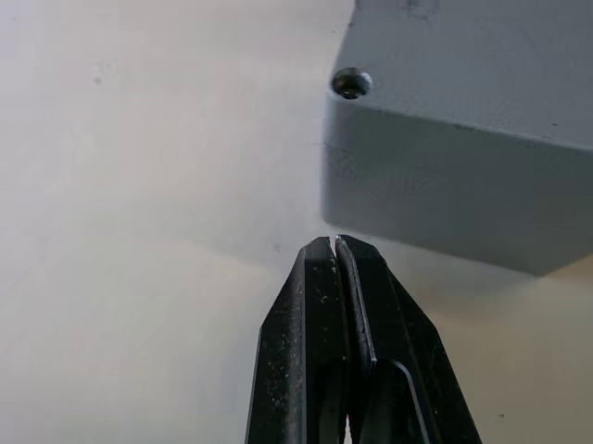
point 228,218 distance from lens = 122 mm.
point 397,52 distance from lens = 79 mm.
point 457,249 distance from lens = 112 mm.
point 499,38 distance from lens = 80 mm.
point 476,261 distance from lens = 115 mm.
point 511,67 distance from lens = 76 mm.
